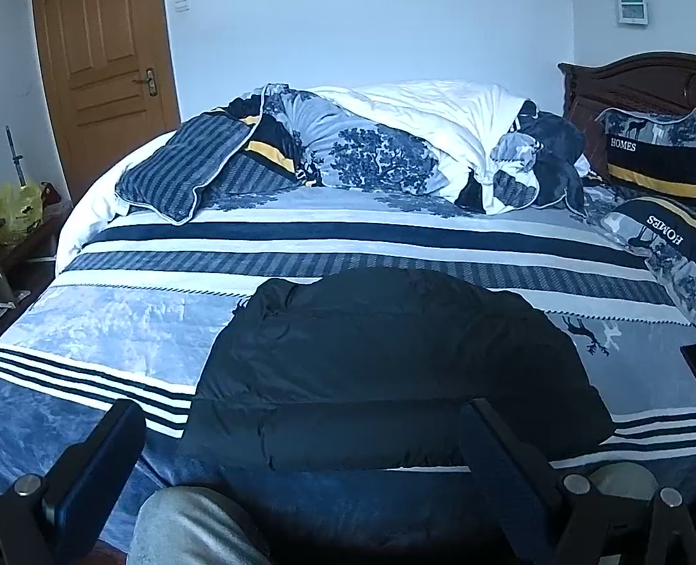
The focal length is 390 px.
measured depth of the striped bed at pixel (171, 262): 79.7 cm
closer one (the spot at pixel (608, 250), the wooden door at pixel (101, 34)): The spot at pixel (608, 250)
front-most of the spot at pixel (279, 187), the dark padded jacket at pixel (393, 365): The dark padded jacket at pixel (393, 365)
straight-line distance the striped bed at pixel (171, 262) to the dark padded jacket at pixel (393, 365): 58.9 cm
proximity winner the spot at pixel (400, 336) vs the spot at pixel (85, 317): The spot at pixel (400, 336)
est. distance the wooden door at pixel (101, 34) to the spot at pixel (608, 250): 263.0 cm
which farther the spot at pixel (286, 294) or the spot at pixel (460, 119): The spot at pixel (460, 119)
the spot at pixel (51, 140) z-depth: 193.0 cm
